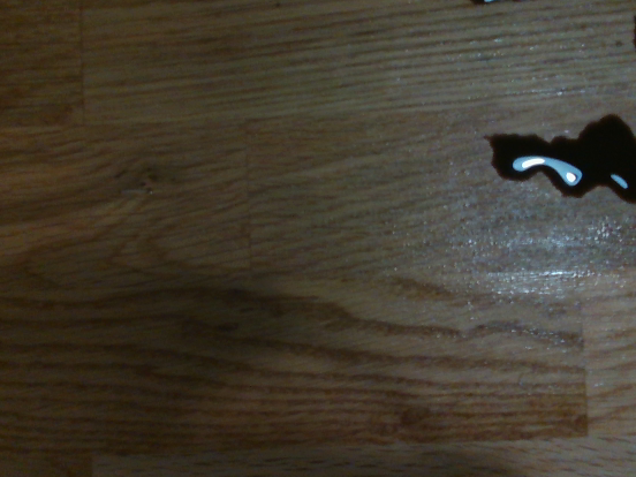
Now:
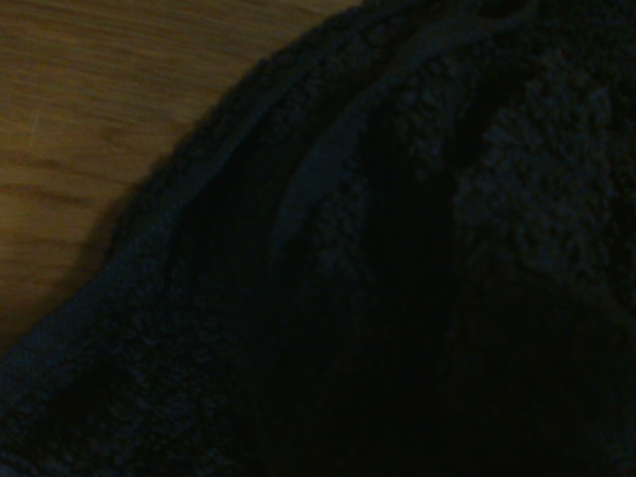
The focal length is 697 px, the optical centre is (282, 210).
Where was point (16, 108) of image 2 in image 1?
out of view
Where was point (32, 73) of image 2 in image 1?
out of view
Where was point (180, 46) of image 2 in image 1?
out of view
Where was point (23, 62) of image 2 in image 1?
out of view
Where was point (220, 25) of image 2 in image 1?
out of view
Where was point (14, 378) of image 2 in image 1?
out of view
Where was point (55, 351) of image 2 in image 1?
out of view
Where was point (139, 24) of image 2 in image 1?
out of view
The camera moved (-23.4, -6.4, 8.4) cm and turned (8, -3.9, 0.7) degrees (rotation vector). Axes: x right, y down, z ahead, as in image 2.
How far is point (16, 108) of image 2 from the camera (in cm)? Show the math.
Same point in image 1: out of view, so can't triangulate
Estimated depth ≈ 17.8 cm
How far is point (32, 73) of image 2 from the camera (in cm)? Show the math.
Same point in image 1: out of view, so can't triangulate
Estimated depth ≈ 17.9 cm
